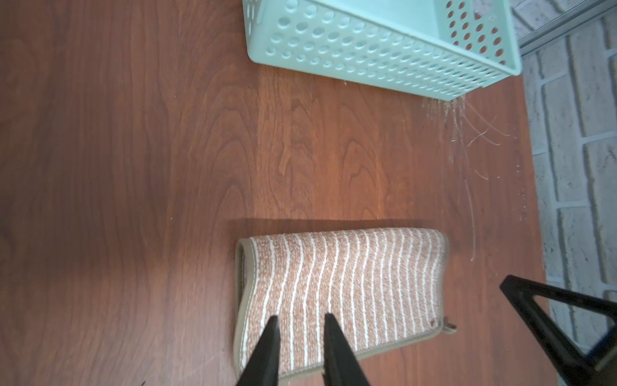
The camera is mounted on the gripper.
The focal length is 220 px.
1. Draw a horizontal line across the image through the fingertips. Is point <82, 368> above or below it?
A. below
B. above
A. below
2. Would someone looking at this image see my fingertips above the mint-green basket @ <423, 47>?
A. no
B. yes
A. no
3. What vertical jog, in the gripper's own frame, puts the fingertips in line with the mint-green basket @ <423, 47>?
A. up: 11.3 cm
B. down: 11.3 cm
A. up: 11.3 cm
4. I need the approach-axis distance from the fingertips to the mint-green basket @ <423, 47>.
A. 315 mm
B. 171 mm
B. 171 mm
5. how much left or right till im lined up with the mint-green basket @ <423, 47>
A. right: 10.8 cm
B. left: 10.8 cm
A. right: 10.8 cm
